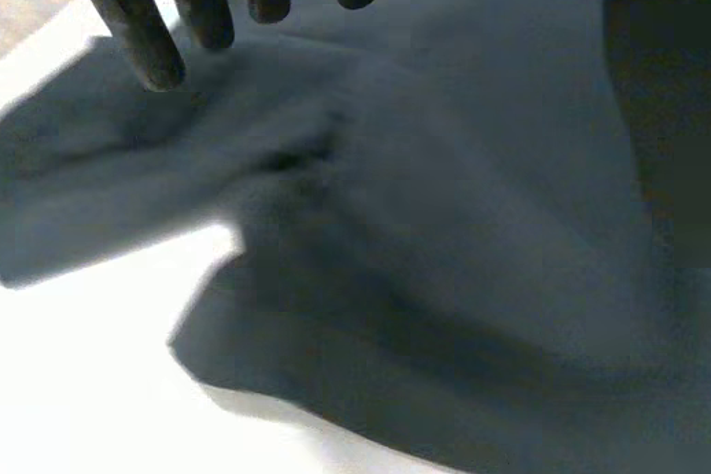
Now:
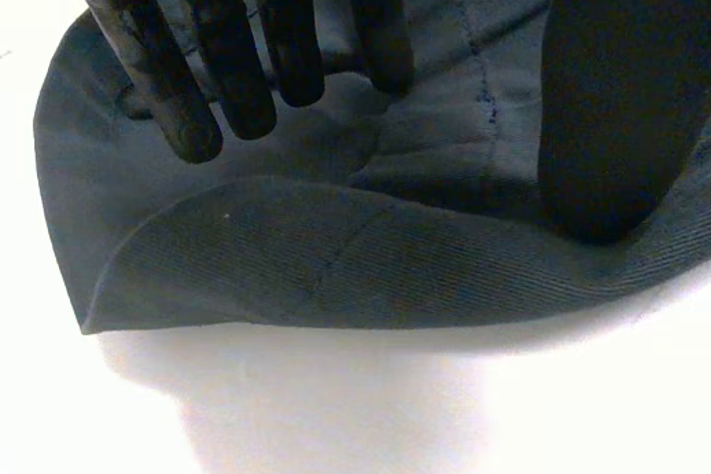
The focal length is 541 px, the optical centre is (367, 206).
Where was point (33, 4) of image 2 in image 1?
out of view
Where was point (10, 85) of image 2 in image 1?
out of view
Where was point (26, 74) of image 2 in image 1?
out of view
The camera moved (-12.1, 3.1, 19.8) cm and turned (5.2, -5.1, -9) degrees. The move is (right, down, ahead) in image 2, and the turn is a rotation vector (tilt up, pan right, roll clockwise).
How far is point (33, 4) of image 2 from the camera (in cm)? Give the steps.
In image 1: out of view, so can't triangulate
Depth ≈ 47.3 cm
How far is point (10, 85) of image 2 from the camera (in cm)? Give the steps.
In image 1: out of view, so can't triangulate
Depth ≈ 36.4 cm
